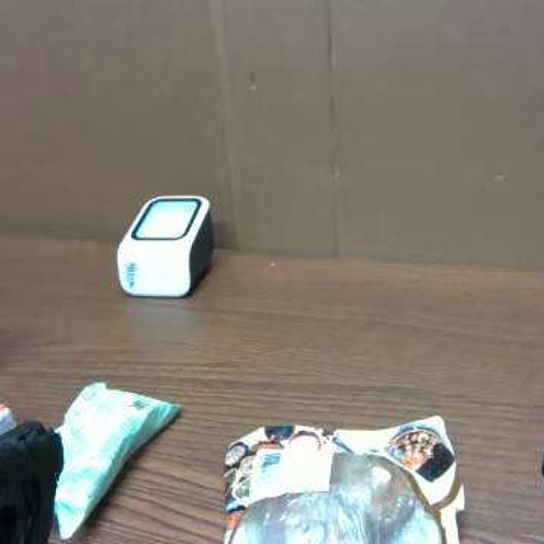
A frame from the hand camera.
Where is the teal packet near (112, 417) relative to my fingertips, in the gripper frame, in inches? Using the gripper's own axes, the move from the fingertips to the teal packet near (112, 417) is 5.6 in left, 6.7 in down and 7.9 in forward.
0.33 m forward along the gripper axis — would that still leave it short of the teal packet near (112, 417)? no
